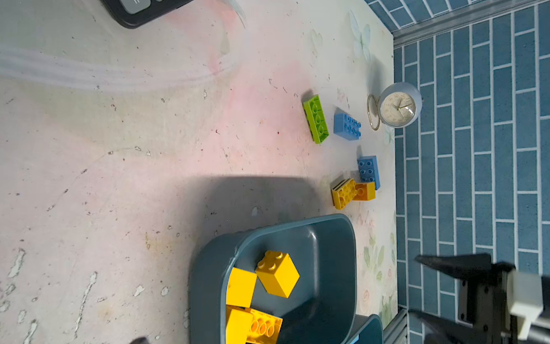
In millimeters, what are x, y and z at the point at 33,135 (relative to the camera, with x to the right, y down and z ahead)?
(-158, -22, 192)

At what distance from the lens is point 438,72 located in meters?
0.757

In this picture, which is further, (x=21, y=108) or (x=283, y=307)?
(x=283, y=307)

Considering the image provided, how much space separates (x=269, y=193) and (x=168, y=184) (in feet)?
0.457

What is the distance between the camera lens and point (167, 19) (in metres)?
0.264

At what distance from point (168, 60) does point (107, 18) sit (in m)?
0.052

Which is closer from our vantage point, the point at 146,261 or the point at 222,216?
the point at 146,261

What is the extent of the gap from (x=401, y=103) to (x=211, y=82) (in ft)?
1.493

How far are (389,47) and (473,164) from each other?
36.2 cm

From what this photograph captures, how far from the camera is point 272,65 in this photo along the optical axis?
1.235 feet

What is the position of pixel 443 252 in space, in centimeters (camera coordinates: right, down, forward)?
(46.3, 20.8, 73.5)

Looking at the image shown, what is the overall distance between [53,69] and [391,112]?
59.0 centimetres

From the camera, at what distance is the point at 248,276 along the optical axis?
11.06 inches

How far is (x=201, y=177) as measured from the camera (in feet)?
0.940

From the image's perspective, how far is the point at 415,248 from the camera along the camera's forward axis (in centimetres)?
78.2

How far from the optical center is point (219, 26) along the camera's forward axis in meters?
0.311

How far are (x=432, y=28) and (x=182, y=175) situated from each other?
0.802 metres

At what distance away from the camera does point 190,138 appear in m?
0.279

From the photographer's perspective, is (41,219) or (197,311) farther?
(197,311)

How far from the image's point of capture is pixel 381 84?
0.701 metres

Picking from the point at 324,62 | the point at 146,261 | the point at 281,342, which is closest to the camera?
the point at 146,261

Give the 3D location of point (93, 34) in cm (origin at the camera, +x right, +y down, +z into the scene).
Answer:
(-13.5, -9.6, 21.9)

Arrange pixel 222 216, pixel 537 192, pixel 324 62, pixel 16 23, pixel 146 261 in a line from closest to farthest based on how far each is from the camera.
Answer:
1. pixel 16 23
2. pixel 146 261
3. pixel 222 216
4. pixel 324 62
5. pixel 537 192
